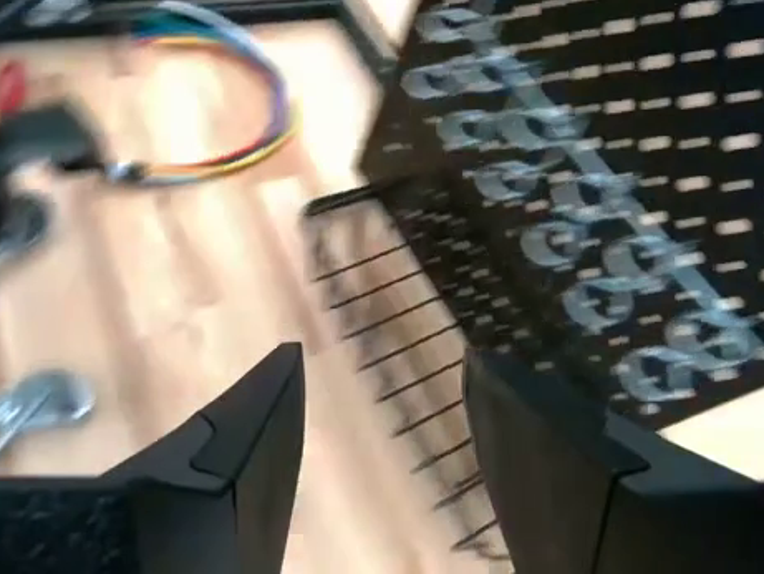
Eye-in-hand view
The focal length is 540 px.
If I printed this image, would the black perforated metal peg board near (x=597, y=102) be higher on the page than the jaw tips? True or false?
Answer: true
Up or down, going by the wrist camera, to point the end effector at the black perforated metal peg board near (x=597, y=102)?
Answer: up
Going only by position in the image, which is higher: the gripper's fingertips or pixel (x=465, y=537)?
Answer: the gripper's fingertips
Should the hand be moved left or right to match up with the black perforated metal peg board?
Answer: right
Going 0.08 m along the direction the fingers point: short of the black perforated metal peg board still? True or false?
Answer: true
